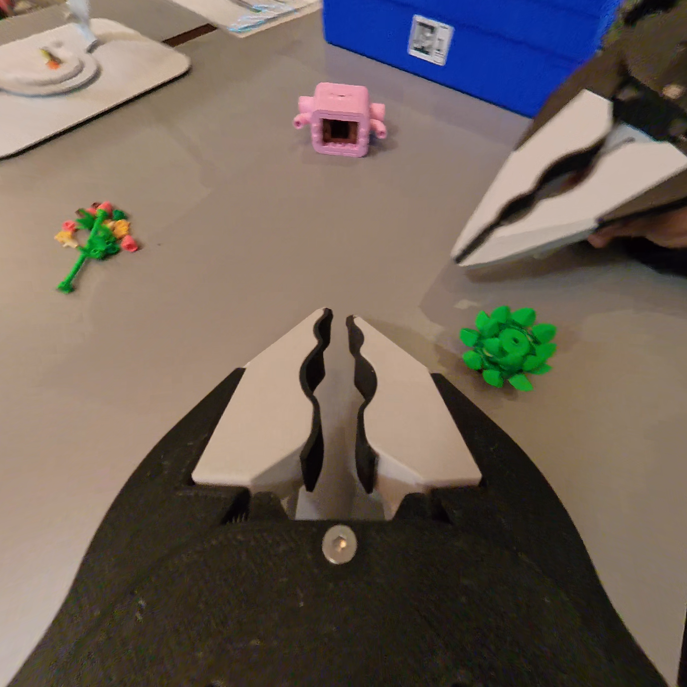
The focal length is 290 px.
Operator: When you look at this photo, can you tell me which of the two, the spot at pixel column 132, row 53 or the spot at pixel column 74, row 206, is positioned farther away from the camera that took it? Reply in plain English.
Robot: It would be the spot at pixel column 132, row 53.
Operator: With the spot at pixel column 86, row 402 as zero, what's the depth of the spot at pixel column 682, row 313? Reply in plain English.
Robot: Around 48 mm deeper.
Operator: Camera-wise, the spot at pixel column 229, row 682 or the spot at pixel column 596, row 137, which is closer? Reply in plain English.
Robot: The spot at pixel column 229, row 682 sits closer.
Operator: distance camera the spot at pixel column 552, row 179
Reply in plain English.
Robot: I'd estimate 166 mm.
